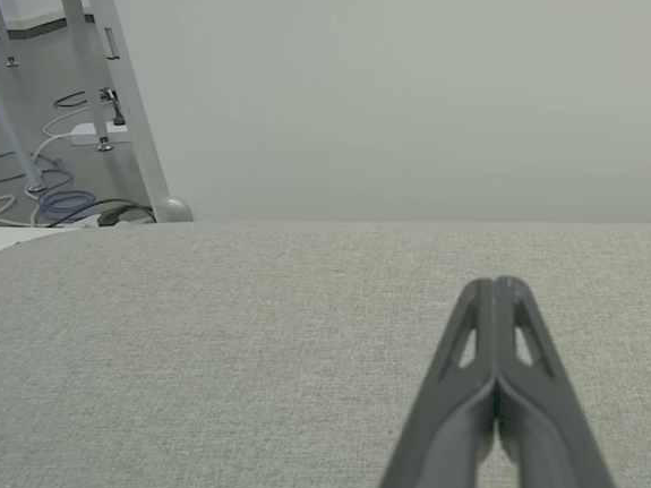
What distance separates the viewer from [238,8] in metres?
0.640

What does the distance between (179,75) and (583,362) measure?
0.582 metres

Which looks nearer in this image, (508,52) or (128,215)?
(508,52)

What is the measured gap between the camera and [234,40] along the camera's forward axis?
26.02 inches

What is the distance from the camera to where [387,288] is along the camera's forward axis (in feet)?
1.206

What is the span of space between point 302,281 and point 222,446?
13.6 centimetres

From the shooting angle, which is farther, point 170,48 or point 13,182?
point 13,182

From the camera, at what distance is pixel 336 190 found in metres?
0.732

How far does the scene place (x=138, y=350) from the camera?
35.1 centimetres

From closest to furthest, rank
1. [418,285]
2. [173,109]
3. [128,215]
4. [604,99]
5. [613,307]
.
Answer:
[613,307] < [418,285] < [604,99] < [173,109] < [128,215]

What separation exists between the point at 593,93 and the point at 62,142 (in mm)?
1549

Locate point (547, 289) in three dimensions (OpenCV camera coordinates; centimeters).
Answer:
(14.4, 2.9, 34.2)

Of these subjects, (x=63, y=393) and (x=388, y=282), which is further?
(x=388, y=282)

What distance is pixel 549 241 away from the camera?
0.401m

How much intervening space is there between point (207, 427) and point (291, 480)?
0.056 meters

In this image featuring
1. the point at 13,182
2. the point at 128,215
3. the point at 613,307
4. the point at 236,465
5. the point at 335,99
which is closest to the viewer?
the point at 236,465

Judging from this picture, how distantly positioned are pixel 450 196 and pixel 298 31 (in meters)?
0.257

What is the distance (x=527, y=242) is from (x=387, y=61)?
310 mm

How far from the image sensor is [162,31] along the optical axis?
26.78 inches

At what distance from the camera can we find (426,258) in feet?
1.298

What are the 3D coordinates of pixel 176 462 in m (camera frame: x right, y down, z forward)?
(-0.067, 0.101, 0.275)

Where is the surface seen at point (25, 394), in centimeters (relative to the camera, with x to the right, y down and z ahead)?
(-15.5, 8.0, 33.6)

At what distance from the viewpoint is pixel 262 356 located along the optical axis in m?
0.328
